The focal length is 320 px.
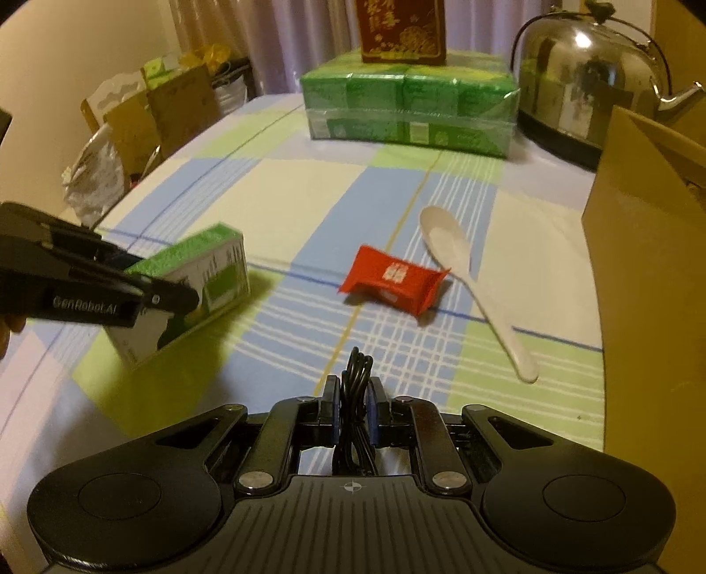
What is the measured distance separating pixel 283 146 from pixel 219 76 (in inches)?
42.45

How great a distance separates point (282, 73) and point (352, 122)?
122.1 centimetres

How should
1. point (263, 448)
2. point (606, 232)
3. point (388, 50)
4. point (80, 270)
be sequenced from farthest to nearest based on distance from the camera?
point (388, 50)
point (606, 232)
point (80, 270)
point (263, 448)

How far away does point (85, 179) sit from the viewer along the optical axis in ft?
2.50

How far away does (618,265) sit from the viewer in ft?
0.57

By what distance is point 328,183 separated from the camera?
33.8 cm

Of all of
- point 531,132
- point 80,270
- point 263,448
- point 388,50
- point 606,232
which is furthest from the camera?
point 531,132

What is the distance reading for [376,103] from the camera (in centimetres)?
34.0

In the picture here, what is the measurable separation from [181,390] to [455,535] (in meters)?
0.21

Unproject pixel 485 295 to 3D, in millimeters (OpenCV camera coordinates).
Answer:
(95, -9, 224)

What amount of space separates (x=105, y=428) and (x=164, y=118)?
1079 mm

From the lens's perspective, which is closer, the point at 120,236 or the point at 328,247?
the point at 328,247

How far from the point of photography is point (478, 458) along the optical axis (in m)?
0.07

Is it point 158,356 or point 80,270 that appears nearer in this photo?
point 80,270

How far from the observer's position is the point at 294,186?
342 millimetres

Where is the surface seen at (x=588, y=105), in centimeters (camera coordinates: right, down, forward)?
(30.2, -25.7, 28.0)

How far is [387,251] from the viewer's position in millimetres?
265

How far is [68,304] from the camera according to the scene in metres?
0.10

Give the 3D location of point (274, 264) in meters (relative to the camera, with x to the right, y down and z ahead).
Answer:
(-0.064, -0.036, 0.271)

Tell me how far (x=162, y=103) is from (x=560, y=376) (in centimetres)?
123.4

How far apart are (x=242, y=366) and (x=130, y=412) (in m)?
0.10

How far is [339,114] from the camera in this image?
367 millimetres
